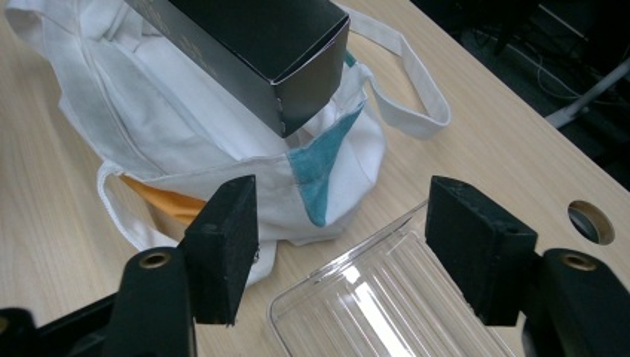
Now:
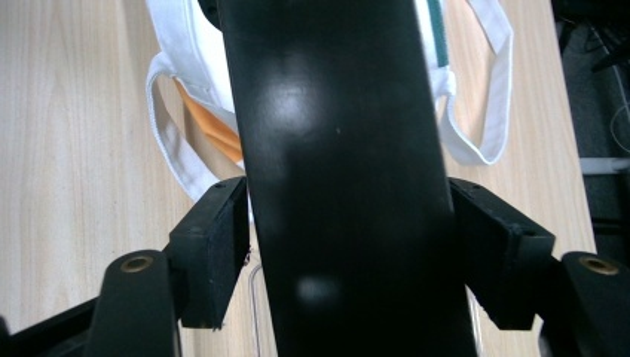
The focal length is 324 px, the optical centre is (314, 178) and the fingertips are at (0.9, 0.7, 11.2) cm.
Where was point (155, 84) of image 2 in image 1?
[106, 185]
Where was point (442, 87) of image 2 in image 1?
[360, 77]
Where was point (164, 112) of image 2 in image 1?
[127, 213]
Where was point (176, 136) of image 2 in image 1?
[146, 230]
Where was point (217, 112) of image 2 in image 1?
[172, 181]
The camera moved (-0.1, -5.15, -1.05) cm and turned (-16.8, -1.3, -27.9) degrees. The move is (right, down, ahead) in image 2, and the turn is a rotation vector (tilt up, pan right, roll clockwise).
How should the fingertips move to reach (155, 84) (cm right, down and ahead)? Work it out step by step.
Same point in image 1: (106, 185)
Lens distortion: small
Without the rotation = (106, 185) rotated by (16.8, 1.3, 27.9) degrees = (145, -14)
Shift in y = -14 - 84 = -98 px
Pixels from centre = -14 - 178 = -192 px
Depth = (focal length · move down - pixels from centre · move ahead) / shift = (324 · (-5.15) - (-192) · (-1.05)) / (-98) = (-1668.6 - 201.6) / (-98) = -1870.2 / (-98) = 19.1 cm
Right of the camera = (x - centre x) · depth / focal length = (155 - 314) · 19.1 / 324 = -9.4 cm
Down from the camera = (y - centre y) · depth / focal length = (84 - 178) · 19.1 / 324 = -5.5 cm
Offset = (right, down, depth) - fingertips = (-9.4, -5.5, 19.1) - (0.9, 0.7, 11.2) = (-10.3, -6.2, 7.9) cm
Between the fingers? no
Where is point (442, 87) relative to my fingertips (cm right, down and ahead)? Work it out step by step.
Same point in image 1: (360, 77)
Lens distortion: small
Without the rotation = (360, 77) rotated by (16.8, 1.3, 27.9) degrees = (447, 5)
Shift in y = 5 - 87 = -82 px
Pixels from centre = 5 - 178 = -173 px
Depth = (focal length · move down - pixels from centre · move ahead) / shift = (324 · (-5.15) - (-173) · (-1.05)) / (-82) = (-1668.6 - 181.65) / (-82) = -1850.25 / (-82) = 22.6 cm
Right of the camera = (x - centre x) · depth / focal length = (442 - 314) · 22.6 / 324 = 8.9 cm
Down from the camera = (y - centre y) · depth / focal length = (87 - 178) · 22.6 / 324 = -6.3 cm
Offset = (right, down, depth) - fingertips = (8.9, -6.3, 22.6) - (0.9, 0.7, 11.2) = (8.0, -7.0, 11.4) cm
Between the fingers? no
